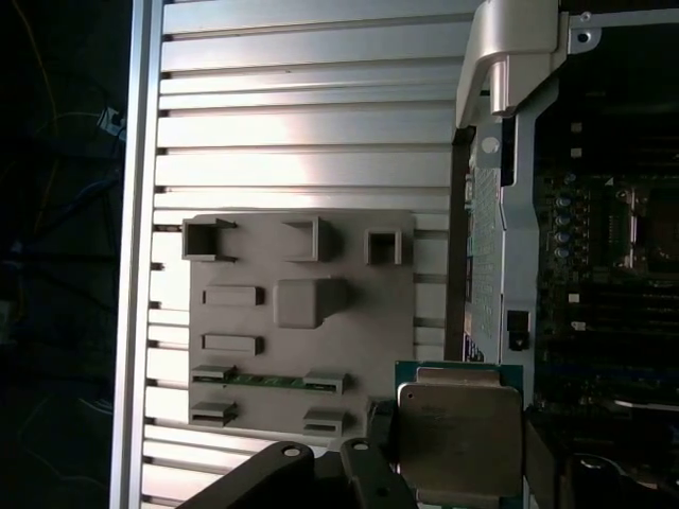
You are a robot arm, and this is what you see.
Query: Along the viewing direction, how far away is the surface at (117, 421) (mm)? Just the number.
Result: 395
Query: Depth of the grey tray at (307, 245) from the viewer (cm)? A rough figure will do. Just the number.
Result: 37
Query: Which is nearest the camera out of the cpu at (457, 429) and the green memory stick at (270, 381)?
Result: cpu
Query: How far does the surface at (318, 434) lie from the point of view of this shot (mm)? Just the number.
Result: 356
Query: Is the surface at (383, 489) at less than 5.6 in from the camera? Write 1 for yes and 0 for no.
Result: 1
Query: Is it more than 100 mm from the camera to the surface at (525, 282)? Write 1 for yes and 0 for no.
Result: 1
